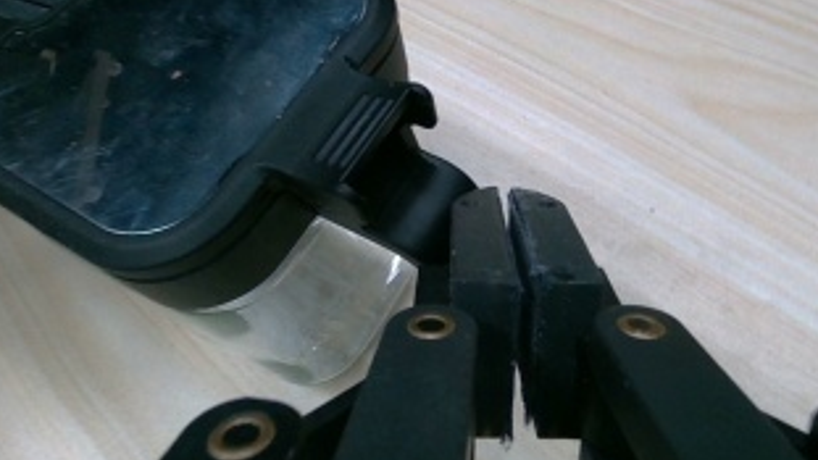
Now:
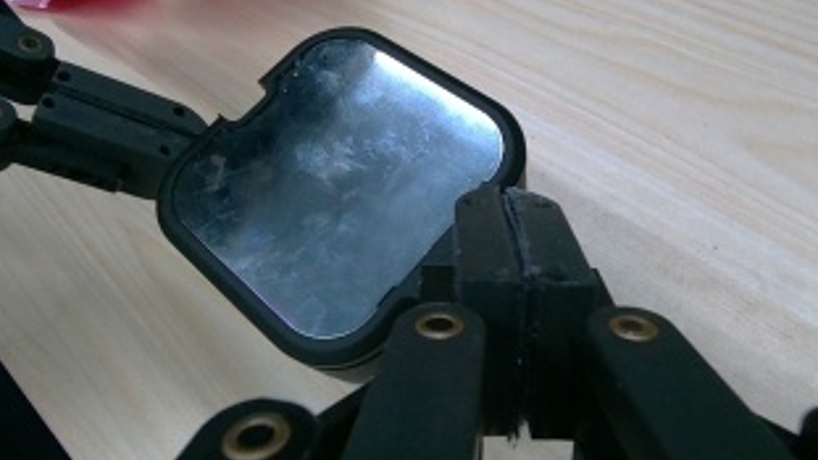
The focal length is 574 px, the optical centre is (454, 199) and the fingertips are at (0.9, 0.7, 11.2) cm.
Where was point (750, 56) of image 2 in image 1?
[700, 14]
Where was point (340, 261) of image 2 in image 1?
[168, 144]
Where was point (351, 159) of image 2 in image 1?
[182, 36]
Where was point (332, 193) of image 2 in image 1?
[158, 74]
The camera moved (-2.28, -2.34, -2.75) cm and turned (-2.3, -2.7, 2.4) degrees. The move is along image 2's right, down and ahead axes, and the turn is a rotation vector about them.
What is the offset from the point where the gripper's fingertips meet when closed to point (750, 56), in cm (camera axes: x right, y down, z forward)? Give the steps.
Same point in image 1: (700, 14)
Lens distortion: small
Without the rotation = (700, 14) rotated by (2.3, 2.7, -2.4) degrees = (728, -27)
Parallax in y = -27 - 56 = -83 px
Pixels from centre = -27 - 199 = -226 px
Depth = (focal length * move down - pixels from centre * move ahead) / parallax = (574 * (-2.34) - (-226) * (-2.75)) / (-83) = (-1343.16 - 621.5) / (-83) = -1964.66 / (-83) = 23.7 cm
Right of the camera = (x - centre x) * depth / focal length = (750 - 454) * 23.7 / 574 = 12.2 cm
Down from the camera = (y - centre y) * depth / focal length = (56 - 199) * 23.7 / 574 = -5.9 cm
From the fingertips = (right, down, depth) - fingertips = (12.2, -5.9, 23.7) - (0.9, 0.7, 11.2) = (11.3, -6.6, 12.5) cm
Is that point where the fingertips would close? no
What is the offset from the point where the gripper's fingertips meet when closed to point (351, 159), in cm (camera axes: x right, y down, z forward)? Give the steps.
Same point in image 1: (182, 36)
Lens distortion: small
Without the rotation = (182, 36) rotated by (2.3, 2.7, -2.4) degrees = (205, 25)
Parallax in x = 205 - 351 = -146 px
Pixels from centre = 205 - 454 = -249 px
Depth = (focal length * move right - pixels from centre * move ahead) / parallax = (574 * (-2.28) - (-249) * (-2.75)) / (-146) = (-1308.72 - 684.75) / (-146) = -1993.47 / (-146) = 13.7 cm
Right of the camera = (x - centre x) * depth / focal length = (351 - 454) * 13.7 / 574 = -2.5 cm
Down from the camera = (y - centre y) * depth / focal length = (159 - 199) * 13.7 / 574 = -1.0 cm
From the fingertips = (right, down, depth) - fingertips = (-2.5, -1.0, 13.7) - (0.9, 0.7, 11.2) = (-3.4, -1.7, 2.5) cm
Is that point where the fingertips would close? no
